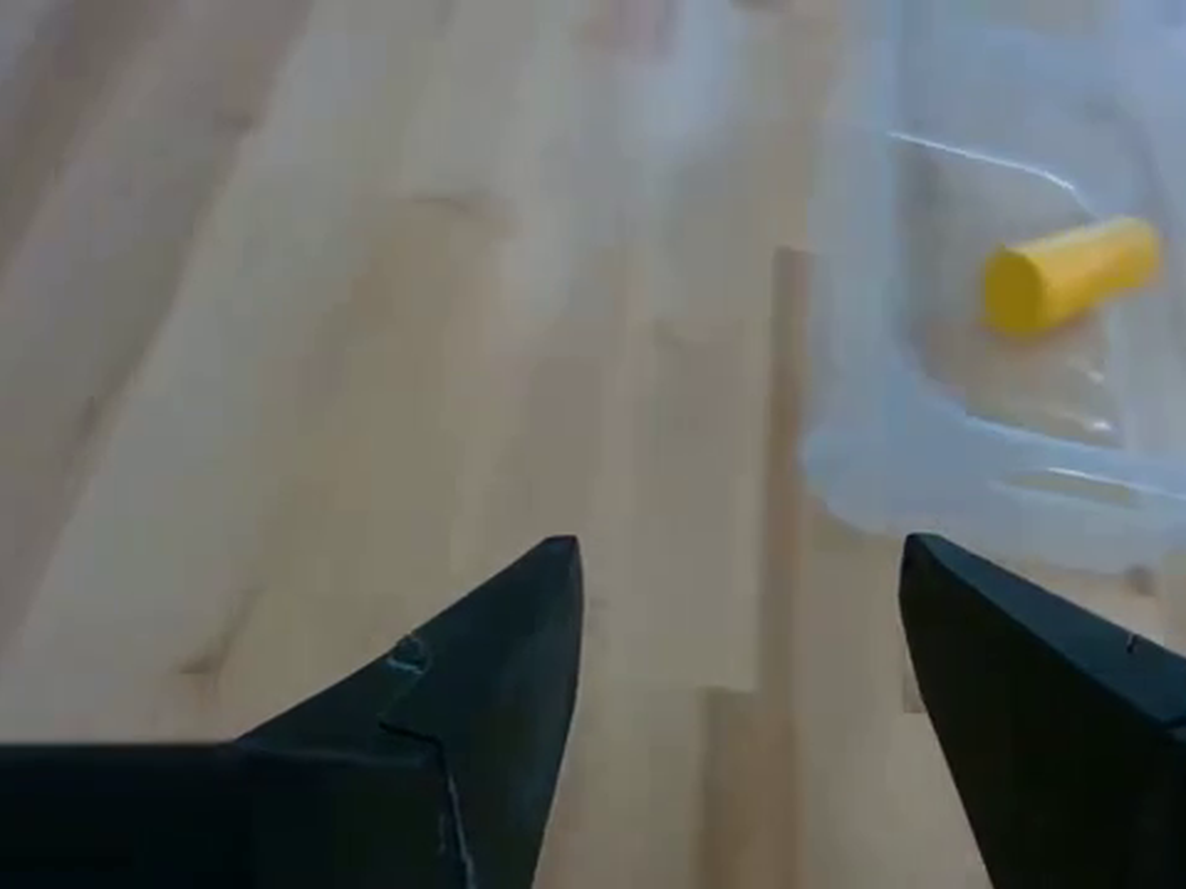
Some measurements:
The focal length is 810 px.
- How far should the jaws open to grab the yellow block? Report lengths in m. Round it. Reply in plain English.
- The span of the yellow block from edge to edge is 0.03 meters.
